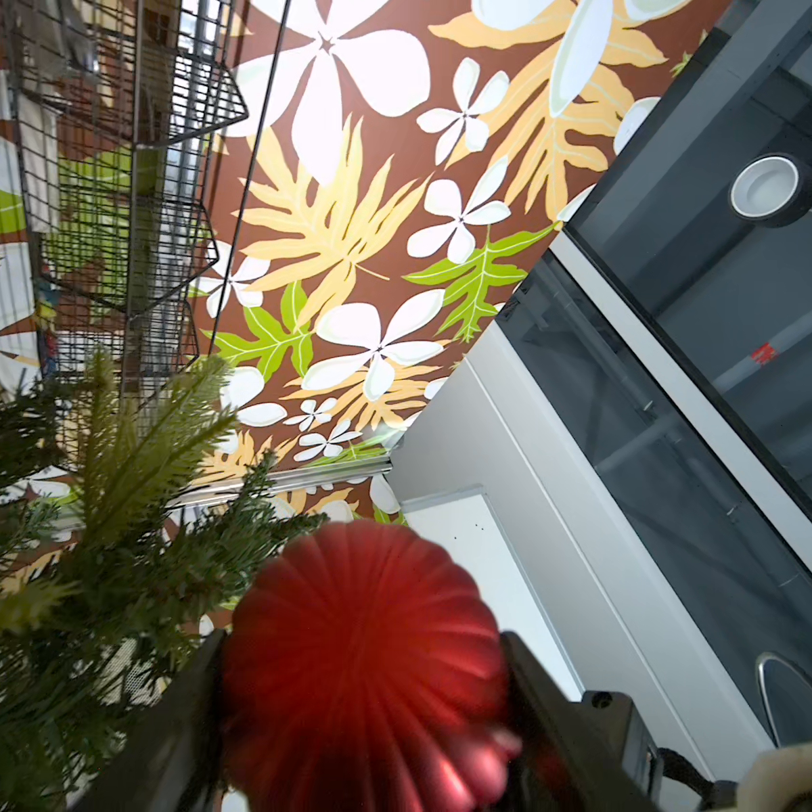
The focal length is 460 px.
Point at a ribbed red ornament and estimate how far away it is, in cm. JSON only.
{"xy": [367, 678], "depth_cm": 7.0}
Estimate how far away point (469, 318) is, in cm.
77.3
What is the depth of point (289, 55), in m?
0.38
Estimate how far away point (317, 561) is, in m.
0.08
